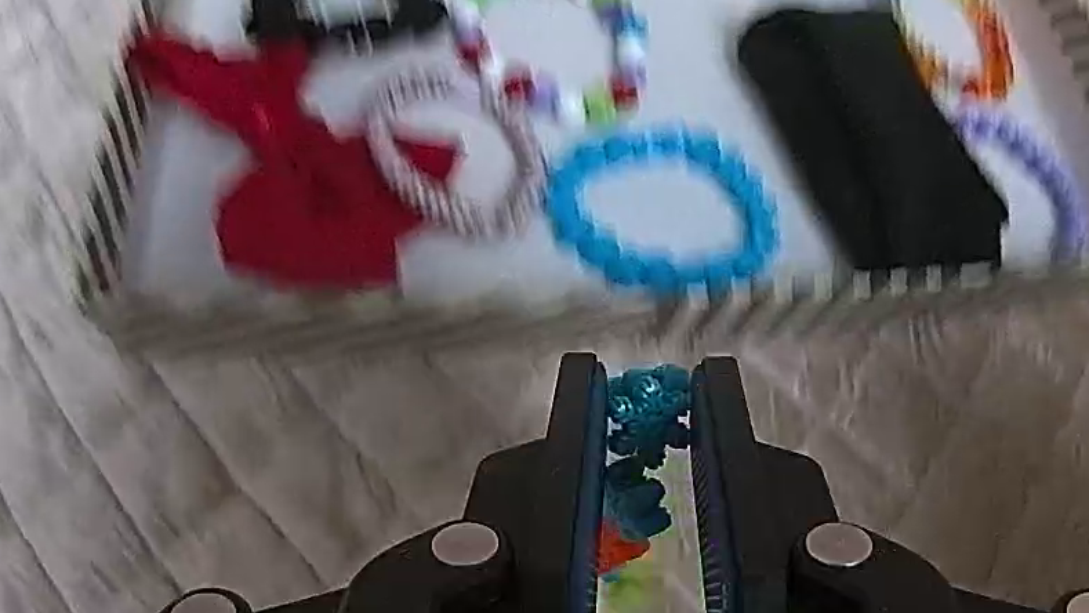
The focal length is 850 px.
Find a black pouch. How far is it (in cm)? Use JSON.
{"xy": [895, 180], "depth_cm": 24.3}
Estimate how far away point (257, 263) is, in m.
0.19
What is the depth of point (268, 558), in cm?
18.4
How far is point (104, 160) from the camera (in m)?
0.19
